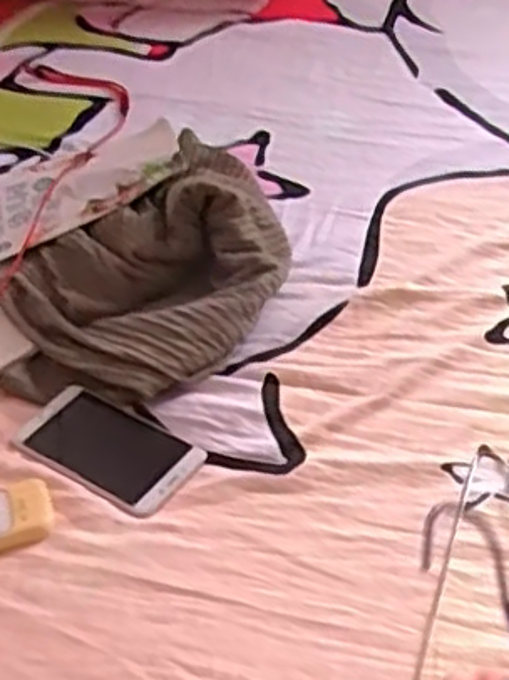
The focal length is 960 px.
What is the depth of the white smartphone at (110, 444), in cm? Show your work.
Edges: (42, 409), (178, 489)
Physical size across the line of sight: about 12.5 cm
Size in pixels = sqrt((178 - 42)^2 + (489 - 409)^2) = 158 px
Distance = focal length * physical size / size in pixels = 960 * 12.5 / 158 = 75.9 cm
